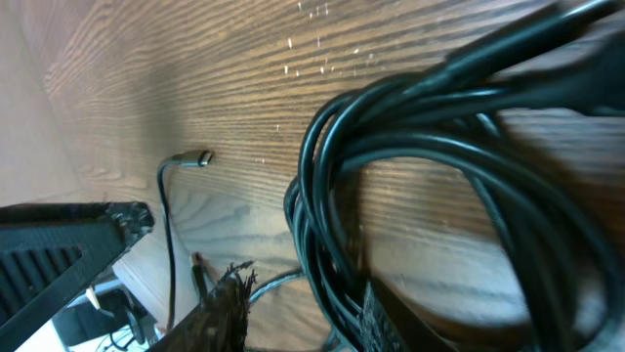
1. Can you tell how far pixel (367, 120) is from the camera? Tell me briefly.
It's about 10.3 centimetres away.
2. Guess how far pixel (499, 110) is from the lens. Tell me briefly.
About 8.2 centimetres.
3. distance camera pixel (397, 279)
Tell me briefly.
About 12.6 centimetres.
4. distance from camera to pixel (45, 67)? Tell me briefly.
Its depth is about 54.6 centimetres.
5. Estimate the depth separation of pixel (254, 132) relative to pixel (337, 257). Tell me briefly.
Roughly 4.0 centimetres farther from the camera.
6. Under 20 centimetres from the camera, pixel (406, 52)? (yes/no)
yes
